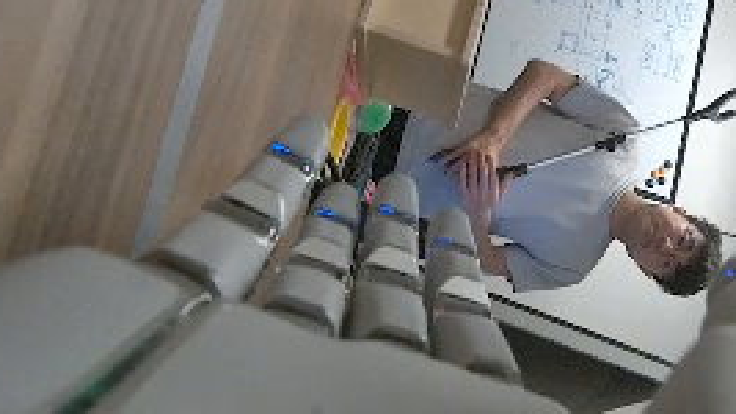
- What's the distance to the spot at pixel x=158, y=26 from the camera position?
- 23 centimeters.
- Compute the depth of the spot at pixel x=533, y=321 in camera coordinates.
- 66 centimeters.
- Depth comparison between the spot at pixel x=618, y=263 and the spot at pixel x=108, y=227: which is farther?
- The spot at pixel x=618, y=263.
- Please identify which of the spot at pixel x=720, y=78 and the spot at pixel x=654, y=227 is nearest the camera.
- The spot at pixel x=654, y=227.
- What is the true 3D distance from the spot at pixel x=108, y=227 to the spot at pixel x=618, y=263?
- 224 centimeters.
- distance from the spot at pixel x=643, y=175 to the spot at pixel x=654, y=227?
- 61 centimeters.
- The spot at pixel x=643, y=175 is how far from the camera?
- 192 centimeters.
